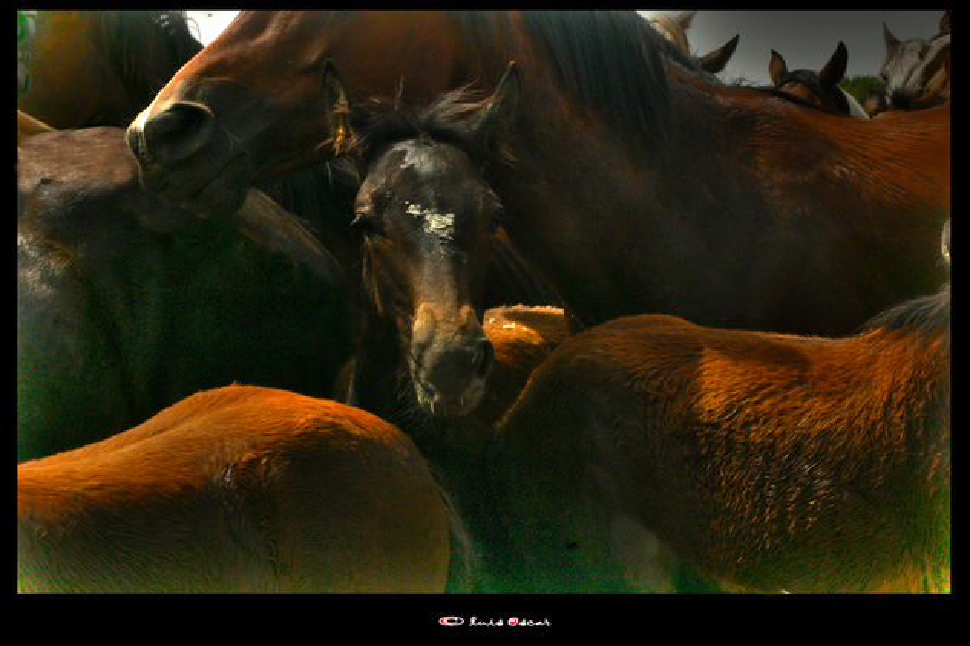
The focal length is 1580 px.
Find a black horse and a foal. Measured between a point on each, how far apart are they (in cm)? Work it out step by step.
Black horse: pixel (155, 296), depth ~ 312.5 cm
Foal: pixel (437, 288), depth ~ 288.9 cm
Offset across the image ~ 56.5 cm
Depth offset = 312.5 - 288.9 = 23.6 cm
Total distance = sqrt(offset across the image**2 + depth offset**2) = sqrt(56.5**2 + 23.6**2) = 61.2 cm
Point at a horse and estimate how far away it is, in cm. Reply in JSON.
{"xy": [593, 164], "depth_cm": 330.0}
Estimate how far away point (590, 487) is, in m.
2.94
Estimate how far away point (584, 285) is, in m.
3.29
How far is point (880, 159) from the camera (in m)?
3.44
